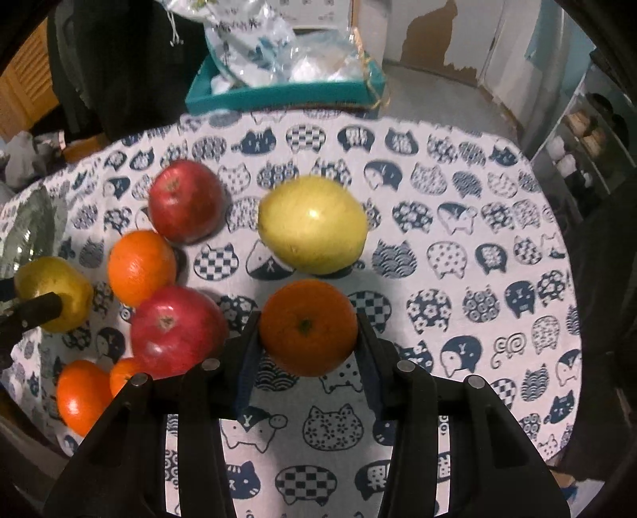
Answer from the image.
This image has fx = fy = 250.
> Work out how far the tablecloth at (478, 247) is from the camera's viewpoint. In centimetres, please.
approx. 19.7 centimeters
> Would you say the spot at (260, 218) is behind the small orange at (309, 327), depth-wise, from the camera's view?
yes
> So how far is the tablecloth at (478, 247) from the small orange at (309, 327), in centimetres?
approx. 20.0 centimeters
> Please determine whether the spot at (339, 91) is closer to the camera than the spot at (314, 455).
no
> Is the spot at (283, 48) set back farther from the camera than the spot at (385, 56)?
no
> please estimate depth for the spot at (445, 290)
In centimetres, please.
approx. 18.5 centimeters
